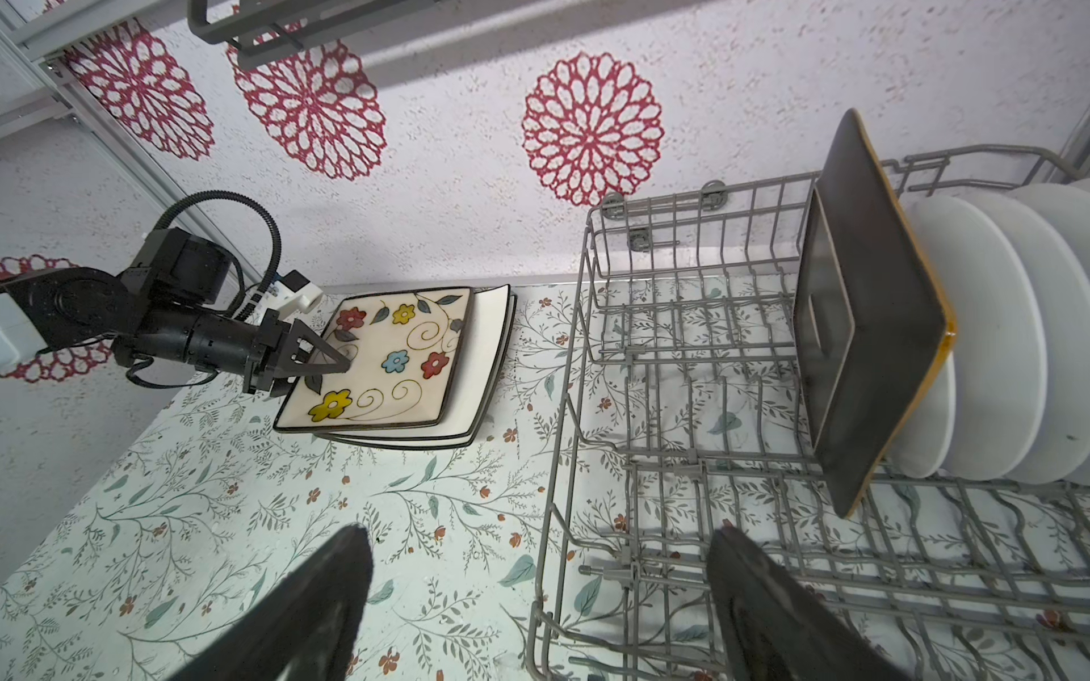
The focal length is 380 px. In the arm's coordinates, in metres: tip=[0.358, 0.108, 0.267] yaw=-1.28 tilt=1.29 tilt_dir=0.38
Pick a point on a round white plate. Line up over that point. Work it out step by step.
Round white plate: at (989, 275)
Spot straight below the gripper: (640, 679)
Gap right in the picture ≈ 0.226 m
Gap up in the picture ≈ 0.128 m
Picture right, in the arm's axes = (cos(yaw), sin(yaw)) = (cos(-1.28), sin(-1.28)) = (0.287, -0.958)
Picture up, in the arm's axes = (-sin(yaw), cos(yaw)) = (0.958, 0.287)
Move = gap right × picture right + gap up × picture up = 0.226 × (0.287, -0.958) + 0.128 × (0.958, 0.287) = (0.187, -0.180) m
Goal = tip + move = (0.358, 0.108) + (0.187, -0.180) = (0.545, -0.072) m
Length of the move = √(0.187² + (-0.180)²) = 0.260 m
Lined up already (within 0.02 m)? 0.260 ≥ 0.02, so no
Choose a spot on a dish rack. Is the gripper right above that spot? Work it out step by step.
Dish rack: at (951, 573)
Spot straight below the gripper: (640, 679)
Gap right in the picture ≈ 0.212 m
Gap up in the picture ≈ 0.041 m
Picture right, in the arm's axes = (cos(yaw), sin(yaw)) = (cos(-1.28), sin(-1.28)) = (0.287, -0.958)
Picture up, in the arm's axes = (-sin(yaw), cos(yaw)) = (0.958, 0.287)
Move = gap right × picture right + gap up × picture up = 0.212 × (0.287, -0.958) + 0.041 × (0.958, 0.287) = (0.100, -0.191) m
Goal = tip + move = (0.358, 0.108) + (0.100, -0.191) = (0.458, -0.083) m
Length of the move = √(0.100² + (-0.191)²) = 0.216 m
Lined up (within 0.02 m)? 0.216 ≥ 0.02, so no
